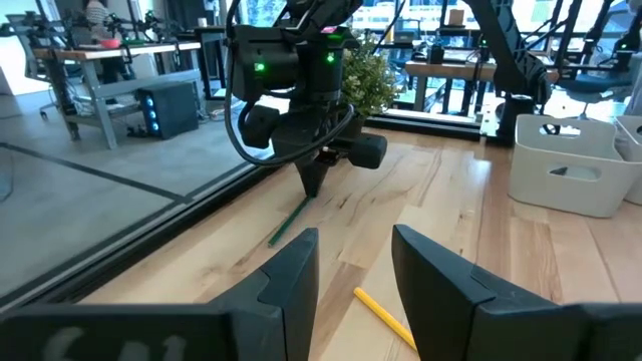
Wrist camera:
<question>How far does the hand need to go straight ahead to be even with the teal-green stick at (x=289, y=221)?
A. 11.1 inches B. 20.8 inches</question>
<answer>A</answer>
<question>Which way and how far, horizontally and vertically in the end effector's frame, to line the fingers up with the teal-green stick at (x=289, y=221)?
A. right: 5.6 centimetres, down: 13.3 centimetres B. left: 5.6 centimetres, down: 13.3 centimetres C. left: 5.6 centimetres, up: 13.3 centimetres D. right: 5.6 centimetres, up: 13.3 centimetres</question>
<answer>B</answer>
